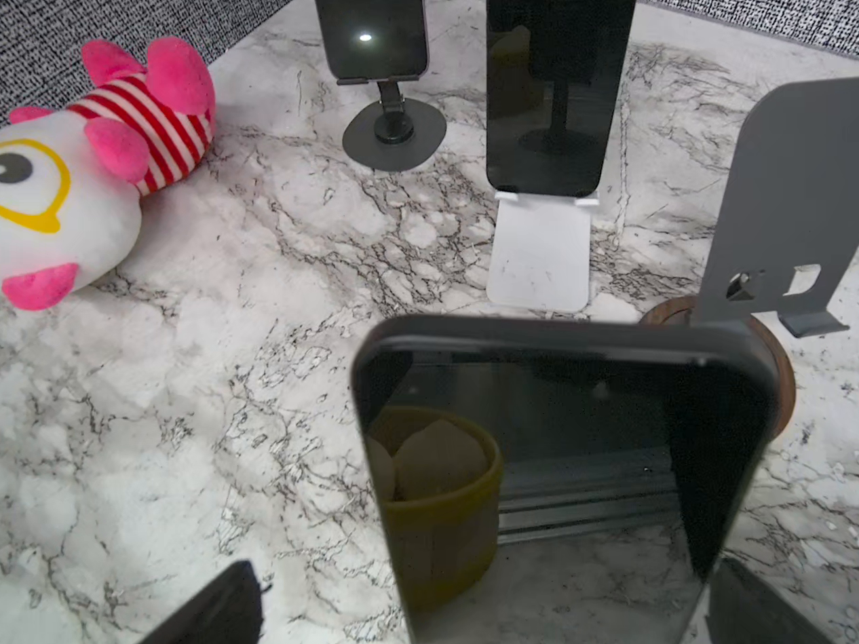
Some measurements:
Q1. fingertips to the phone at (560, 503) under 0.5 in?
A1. no

